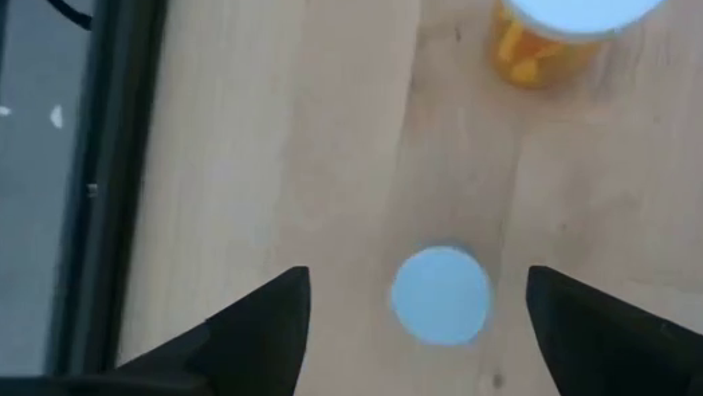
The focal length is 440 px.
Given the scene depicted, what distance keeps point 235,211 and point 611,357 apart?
0.519 feet

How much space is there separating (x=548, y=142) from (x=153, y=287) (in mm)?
182

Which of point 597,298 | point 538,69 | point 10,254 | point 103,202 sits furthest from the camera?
point 10,254

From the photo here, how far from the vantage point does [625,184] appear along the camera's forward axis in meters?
0.158

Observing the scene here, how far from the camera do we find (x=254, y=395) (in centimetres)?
7.3

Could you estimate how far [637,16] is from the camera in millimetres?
102

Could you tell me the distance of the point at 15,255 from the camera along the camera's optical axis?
0.243 meters

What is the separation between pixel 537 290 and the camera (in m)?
0.098

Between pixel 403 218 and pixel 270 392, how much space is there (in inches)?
4.23

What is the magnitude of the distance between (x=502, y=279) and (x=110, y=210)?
0.544ft

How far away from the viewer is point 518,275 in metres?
0.166

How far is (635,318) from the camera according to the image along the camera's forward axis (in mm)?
71

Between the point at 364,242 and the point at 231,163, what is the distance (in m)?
0.069

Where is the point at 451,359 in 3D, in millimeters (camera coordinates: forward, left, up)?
(171, -40, -65)

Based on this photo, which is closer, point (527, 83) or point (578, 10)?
point (578, 10)

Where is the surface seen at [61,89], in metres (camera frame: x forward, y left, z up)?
(0.231, 0.147, 0.055)

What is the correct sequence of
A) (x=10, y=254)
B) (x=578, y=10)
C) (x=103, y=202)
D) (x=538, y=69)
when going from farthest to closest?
1. (x=10, y=254)
2. (x=103, y=202)
3. (x=538, y=69)
4. (x=578, y=10)

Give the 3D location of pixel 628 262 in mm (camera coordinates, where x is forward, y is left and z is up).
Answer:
(157, -105, -24)

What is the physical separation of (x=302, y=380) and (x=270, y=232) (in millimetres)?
65

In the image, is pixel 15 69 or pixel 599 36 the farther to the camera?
pixel 15 69

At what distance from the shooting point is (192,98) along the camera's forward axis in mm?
201

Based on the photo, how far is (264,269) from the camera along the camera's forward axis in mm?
191

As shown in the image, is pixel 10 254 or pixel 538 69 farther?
pixel 10 254
